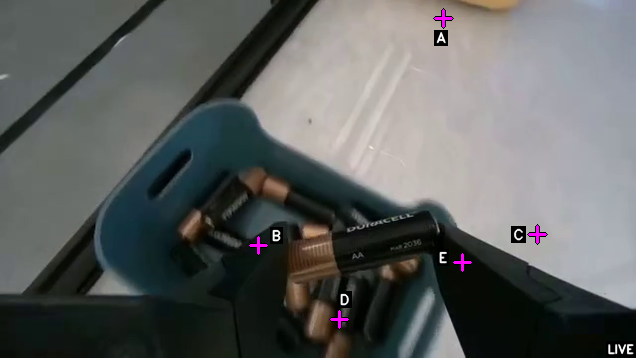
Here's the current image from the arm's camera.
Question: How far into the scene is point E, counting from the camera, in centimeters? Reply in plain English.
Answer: Its depth is about 8.2 cm.

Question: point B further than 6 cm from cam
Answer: Yes.

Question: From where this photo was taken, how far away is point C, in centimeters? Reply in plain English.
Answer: It's about 20.9 cm away.

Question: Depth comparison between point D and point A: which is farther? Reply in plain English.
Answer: Point A, it's more distant.

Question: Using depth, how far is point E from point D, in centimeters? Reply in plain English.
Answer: Roughly 10.5 cm in a straight line.

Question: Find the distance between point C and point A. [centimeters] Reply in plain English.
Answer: About 20.8 cm.

